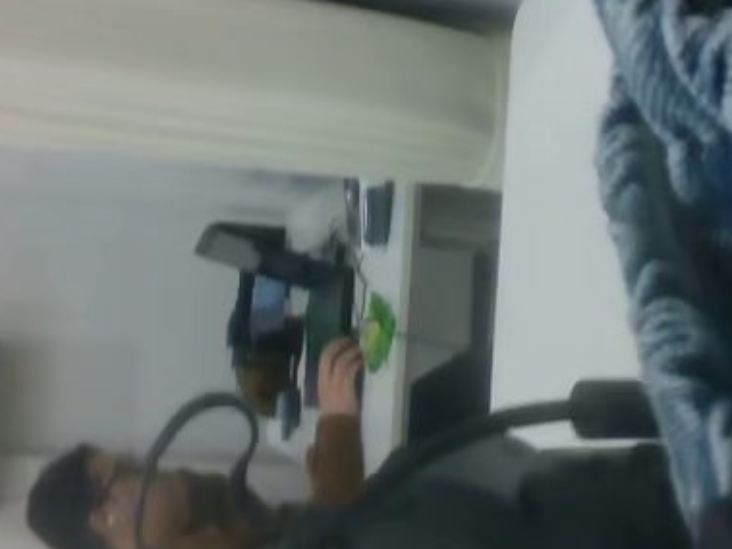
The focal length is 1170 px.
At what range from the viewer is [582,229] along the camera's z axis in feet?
2.614

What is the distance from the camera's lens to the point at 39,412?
3.407 m

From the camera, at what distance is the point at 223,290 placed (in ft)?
11.396

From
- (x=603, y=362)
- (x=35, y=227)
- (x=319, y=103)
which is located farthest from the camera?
(x=35, y=227)

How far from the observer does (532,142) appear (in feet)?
2.991

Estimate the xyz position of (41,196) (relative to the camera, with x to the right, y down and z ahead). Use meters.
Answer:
(-0.910, -0.220, 3.322)

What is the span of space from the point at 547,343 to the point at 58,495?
1.579 meters

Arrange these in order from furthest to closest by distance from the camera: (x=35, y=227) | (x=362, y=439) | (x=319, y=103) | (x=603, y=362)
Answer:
1. (x=35, y=227)
2. (x=362, y=439)
3. (x=319, y=103)
4. (x=603, y=362)

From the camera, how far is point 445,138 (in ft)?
3.543

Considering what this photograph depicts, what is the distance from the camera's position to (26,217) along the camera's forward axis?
331.8 cm

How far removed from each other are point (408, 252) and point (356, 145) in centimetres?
75.6

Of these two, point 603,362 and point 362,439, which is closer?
point 603,362

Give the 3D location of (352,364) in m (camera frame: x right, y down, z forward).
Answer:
(-0.023, 0.155, 2.026)

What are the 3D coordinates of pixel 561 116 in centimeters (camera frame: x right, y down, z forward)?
(14.2, -11.5, 85.5)

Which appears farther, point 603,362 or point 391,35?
point 391,35

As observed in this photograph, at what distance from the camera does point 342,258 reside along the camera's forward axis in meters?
2.259

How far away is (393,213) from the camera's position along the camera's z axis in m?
1.875

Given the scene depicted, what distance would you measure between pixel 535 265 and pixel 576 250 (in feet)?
0.255

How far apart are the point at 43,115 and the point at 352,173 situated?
0.941 ft

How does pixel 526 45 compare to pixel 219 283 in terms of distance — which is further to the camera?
pixel 219 283

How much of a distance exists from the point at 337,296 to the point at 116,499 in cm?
55.3

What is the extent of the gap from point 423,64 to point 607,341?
0.408 meters

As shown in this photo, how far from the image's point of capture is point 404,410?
1.825 metres
